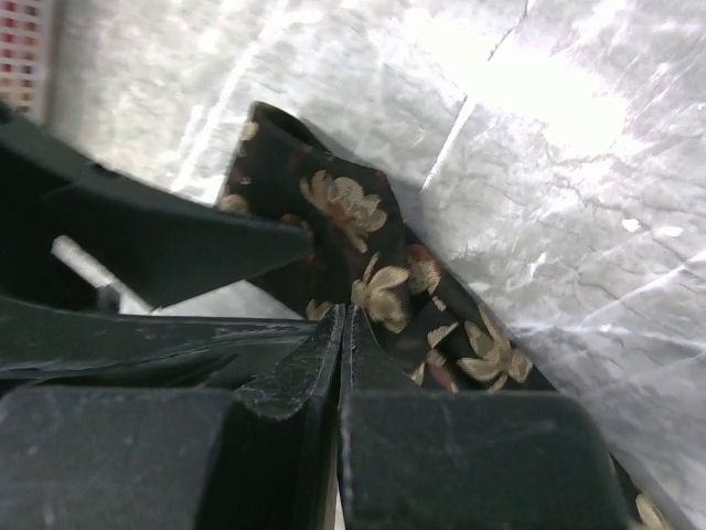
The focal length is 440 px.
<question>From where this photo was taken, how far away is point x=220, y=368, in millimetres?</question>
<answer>Point x=220, y=368 sits about 132 millimetres away.</answer>
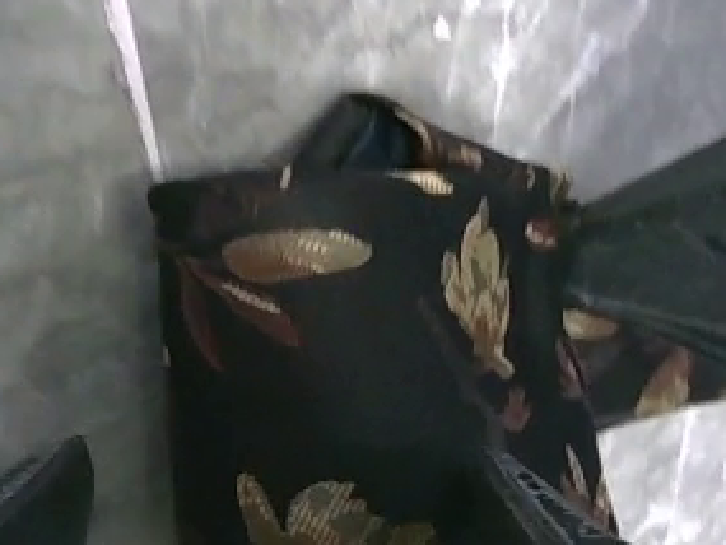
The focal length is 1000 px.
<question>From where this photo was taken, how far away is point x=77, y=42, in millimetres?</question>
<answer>Point x=77, y=42 sits about 146 millimetres away.</answer>
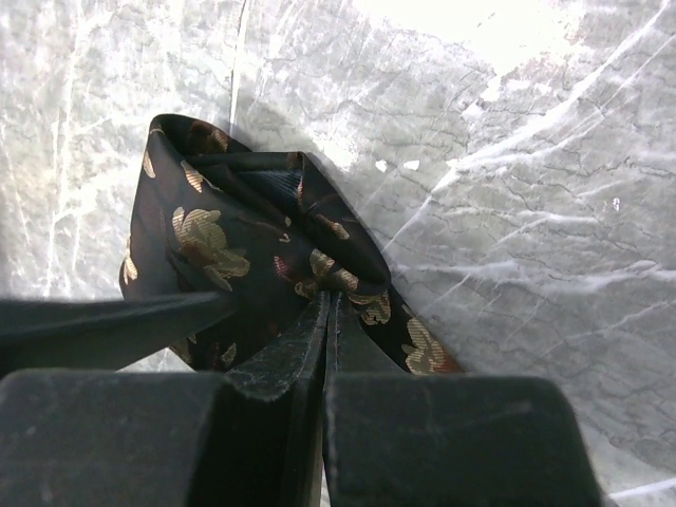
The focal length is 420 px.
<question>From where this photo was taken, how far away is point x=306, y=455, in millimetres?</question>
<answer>Point x=306, y=455 sits about 64 millimetres away.</answer>
